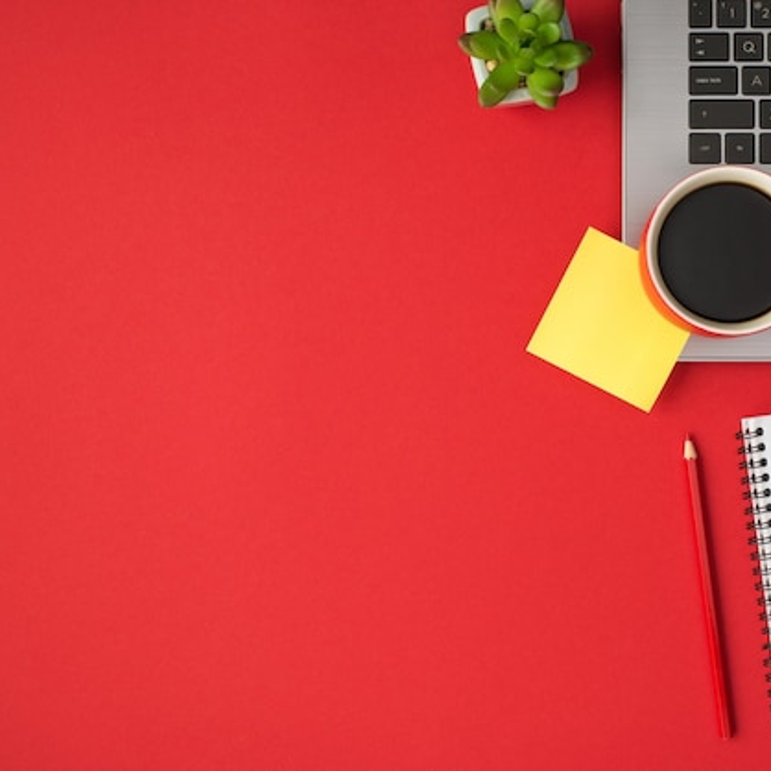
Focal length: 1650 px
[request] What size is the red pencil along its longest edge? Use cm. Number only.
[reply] 17.2
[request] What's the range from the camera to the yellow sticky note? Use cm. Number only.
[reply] 93.8
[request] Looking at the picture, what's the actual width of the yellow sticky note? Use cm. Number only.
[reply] 7.0
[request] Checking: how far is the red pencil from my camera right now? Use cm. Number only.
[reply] 94.0
